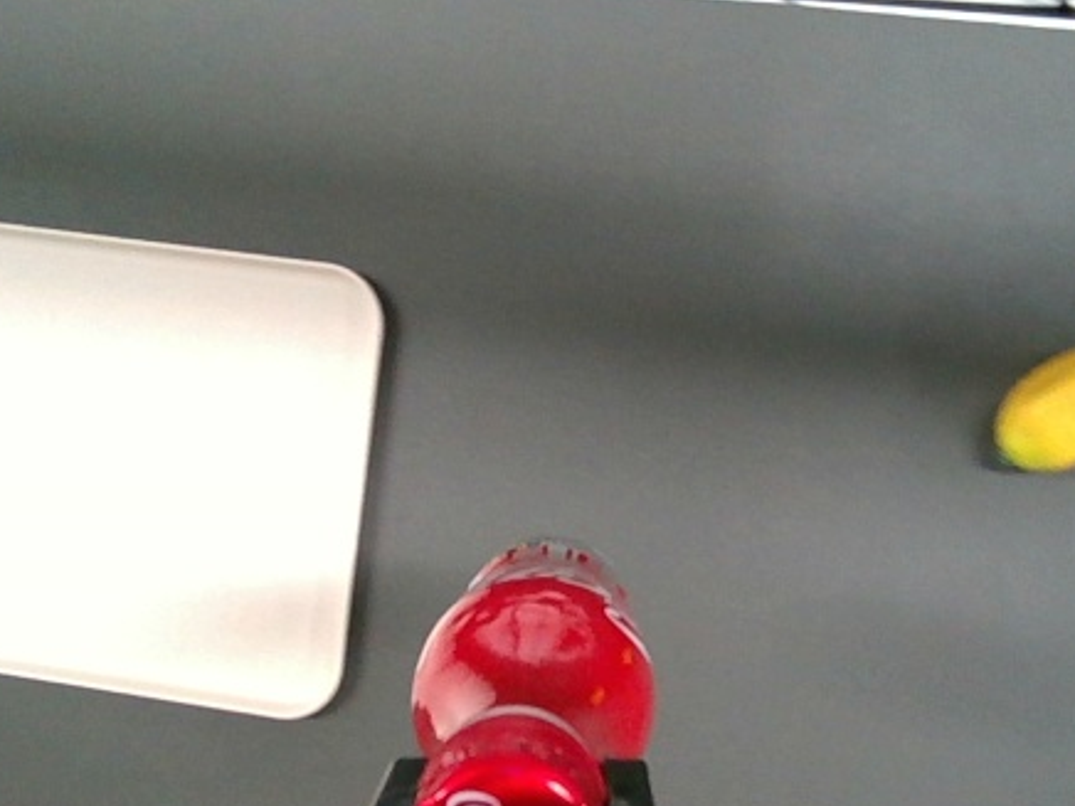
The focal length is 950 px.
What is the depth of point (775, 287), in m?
0.540
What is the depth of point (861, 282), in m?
0.537
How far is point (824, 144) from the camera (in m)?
0.533
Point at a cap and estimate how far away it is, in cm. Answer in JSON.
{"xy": [514, 799], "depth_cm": 11.8}
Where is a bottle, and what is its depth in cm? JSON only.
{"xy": [536, 671], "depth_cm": 16.7}
